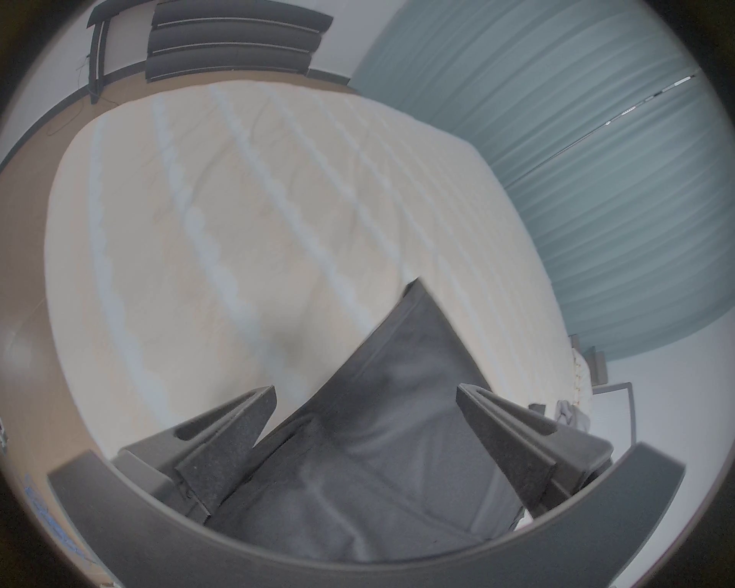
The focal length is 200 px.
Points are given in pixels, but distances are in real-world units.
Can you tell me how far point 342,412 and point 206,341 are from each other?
0.352ft

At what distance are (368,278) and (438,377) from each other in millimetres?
127

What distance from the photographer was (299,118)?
20.9cm

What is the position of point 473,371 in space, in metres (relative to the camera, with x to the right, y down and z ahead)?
(0.137, 0.100, 0.226)

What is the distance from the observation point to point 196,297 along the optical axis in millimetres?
107

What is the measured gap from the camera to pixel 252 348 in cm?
11.9

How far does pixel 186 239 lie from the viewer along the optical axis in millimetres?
110

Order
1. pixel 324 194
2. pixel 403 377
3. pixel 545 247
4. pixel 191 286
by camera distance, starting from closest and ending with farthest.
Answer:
pixel 191 286, pixel 403 377, pixel 324 194, pixel 545 247

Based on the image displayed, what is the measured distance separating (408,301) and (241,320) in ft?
0.483

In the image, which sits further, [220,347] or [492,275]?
[492,275]

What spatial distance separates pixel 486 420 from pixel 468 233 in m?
0.369

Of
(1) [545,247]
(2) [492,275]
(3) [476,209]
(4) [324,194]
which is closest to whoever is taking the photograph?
(4) [324,194]

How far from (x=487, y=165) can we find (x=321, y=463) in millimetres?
1333

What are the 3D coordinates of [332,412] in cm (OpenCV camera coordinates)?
(-2.5, 8.7, 13.1)

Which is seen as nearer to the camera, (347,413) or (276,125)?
(347,413)

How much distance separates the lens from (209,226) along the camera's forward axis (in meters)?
0.122

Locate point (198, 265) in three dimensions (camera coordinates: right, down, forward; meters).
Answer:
(-0.118, -0.020, 0.112)

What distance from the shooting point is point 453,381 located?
0.667 feet

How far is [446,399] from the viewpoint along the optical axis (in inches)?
7.54

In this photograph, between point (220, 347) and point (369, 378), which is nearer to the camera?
point (220, 347)

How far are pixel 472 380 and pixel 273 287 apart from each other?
0.248 metres

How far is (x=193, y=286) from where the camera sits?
10.7 cm

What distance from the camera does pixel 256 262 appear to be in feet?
0.447
